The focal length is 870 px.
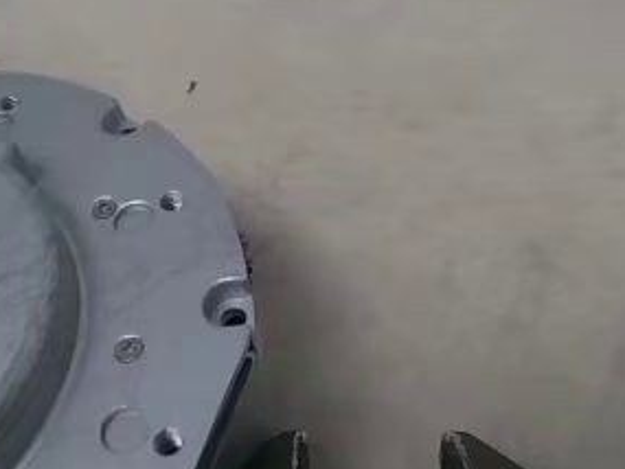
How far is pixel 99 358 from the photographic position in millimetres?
83

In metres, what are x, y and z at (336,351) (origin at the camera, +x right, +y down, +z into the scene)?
(0.003, 0.017, 0.126)

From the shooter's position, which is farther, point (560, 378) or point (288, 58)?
point (288, 58)

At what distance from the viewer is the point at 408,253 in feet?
0.451

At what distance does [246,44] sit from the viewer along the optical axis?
17.3 centimetres

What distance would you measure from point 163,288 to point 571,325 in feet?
0.221

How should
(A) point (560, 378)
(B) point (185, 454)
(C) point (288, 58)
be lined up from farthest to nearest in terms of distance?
(C) point (288, 58) → (A) point (560, 378) → (B) point (185, 454)

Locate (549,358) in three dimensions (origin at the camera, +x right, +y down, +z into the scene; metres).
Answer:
(0.033, 0.018, 0.124)

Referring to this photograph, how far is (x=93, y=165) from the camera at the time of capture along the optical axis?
3.90 inches

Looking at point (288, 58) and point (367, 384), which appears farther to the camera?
point (288, 58)

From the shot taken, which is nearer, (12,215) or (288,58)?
(12,215)

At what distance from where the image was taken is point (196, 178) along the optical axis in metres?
0.098

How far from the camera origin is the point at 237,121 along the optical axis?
159mm

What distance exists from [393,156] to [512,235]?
25mm

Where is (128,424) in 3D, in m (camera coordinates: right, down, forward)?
(-0.017, 0.017, 0.078)

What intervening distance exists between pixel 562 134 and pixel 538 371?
1.89 inches

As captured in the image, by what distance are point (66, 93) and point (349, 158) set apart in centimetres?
5.6

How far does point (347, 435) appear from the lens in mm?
116

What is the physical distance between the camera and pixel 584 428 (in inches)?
4.58

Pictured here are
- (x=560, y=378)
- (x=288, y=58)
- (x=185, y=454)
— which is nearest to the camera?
(x=185, y=454)

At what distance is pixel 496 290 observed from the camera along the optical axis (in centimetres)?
13.2

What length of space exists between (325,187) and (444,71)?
0.035 meters
